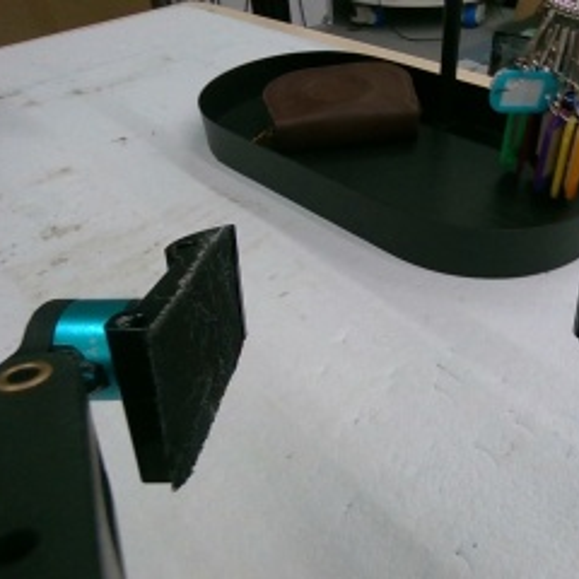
<question>From this photo, how wide is the brown zip pouch, in cm? Use a full sentence.</question>
<answer>The brown zip pouch has a width of 10.0 cm.</answer>
<question>At what distance from the camera does the brown zip pouch appear, in cm? Use a full sentence.</question>
<answer>The camera sees the brown zip pouch at a depth of 35.3 cm.</answer>
